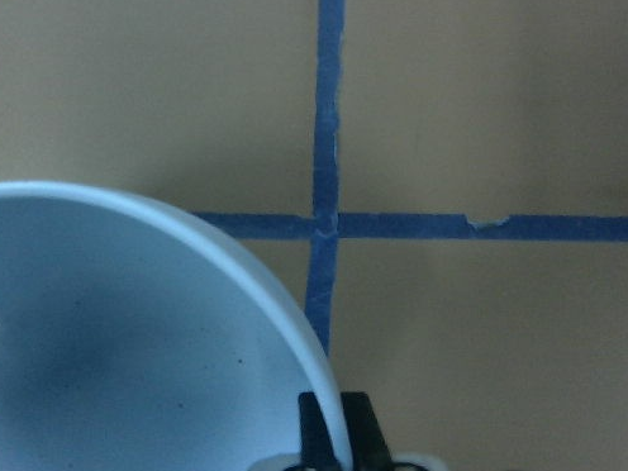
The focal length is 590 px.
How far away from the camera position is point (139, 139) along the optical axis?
207mm

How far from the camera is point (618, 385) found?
0.740 ft

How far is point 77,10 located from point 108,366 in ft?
0.402

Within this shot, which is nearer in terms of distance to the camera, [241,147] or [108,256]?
[108,256]

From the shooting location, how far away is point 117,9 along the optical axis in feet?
0.654

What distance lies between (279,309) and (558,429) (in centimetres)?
13.1

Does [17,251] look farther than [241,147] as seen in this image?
No

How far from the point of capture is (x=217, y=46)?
0.663 ft

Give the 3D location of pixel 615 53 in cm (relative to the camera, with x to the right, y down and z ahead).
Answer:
(10.6, -6.4, 20.8)

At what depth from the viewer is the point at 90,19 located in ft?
0.655

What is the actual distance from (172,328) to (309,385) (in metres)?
0.053

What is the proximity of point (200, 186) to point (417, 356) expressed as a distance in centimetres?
10.0

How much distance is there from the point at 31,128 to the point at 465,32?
0.156 metres

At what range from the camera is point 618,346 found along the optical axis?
223 mm

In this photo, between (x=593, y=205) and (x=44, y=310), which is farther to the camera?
(x=593, y=205)

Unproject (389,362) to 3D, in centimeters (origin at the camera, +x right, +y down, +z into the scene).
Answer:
(2.8, 4.7, 22.1)

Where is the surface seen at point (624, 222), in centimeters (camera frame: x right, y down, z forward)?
(11.2, -0.5, 21.7)

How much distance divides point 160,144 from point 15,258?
61mm

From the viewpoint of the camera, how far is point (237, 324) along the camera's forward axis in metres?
0.190

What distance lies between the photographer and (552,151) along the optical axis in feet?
0.696

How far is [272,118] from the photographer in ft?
0.679
